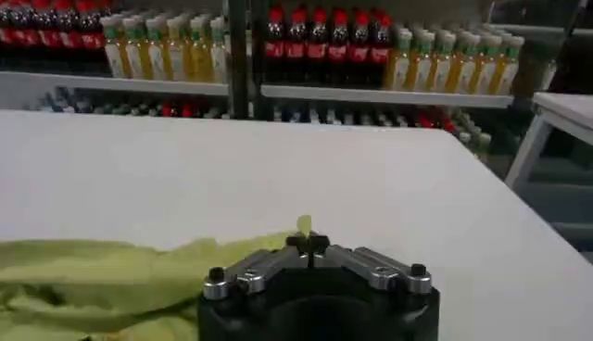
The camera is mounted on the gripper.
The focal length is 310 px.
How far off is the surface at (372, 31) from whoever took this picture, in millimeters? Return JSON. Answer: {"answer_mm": 1002}
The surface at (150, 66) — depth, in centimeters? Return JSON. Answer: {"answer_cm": 107.1}
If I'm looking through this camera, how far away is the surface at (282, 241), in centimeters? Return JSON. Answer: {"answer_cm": 32.3}
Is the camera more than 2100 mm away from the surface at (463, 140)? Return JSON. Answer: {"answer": false}
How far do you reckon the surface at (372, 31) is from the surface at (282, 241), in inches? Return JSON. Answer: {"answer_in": 35.7}
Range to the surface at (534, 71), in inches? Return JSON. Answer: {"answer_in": 38.6}
